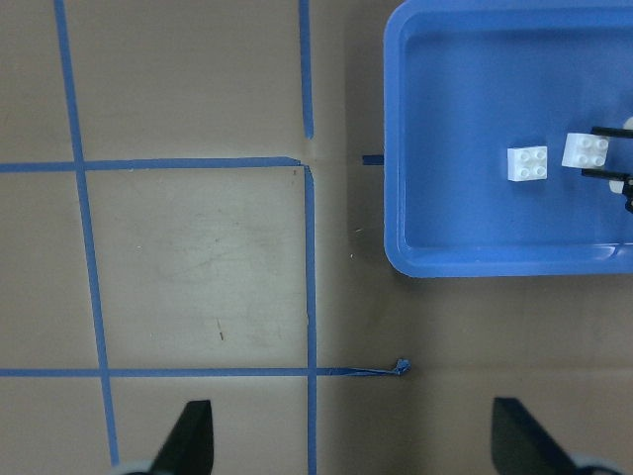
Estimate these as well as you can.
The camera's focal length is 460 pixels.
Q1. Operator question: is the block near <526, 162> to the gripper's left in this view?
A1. no

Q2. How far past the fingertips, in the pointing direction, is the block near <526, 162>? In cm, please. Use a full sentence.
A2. The forward distance from the fingertips along the gripper's axis to the block near <526, 162> is 30.7 cm.

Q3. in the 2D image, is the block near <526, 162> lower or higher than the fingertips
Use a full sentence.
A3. The block near <526, 162> is higher in the 2D image.

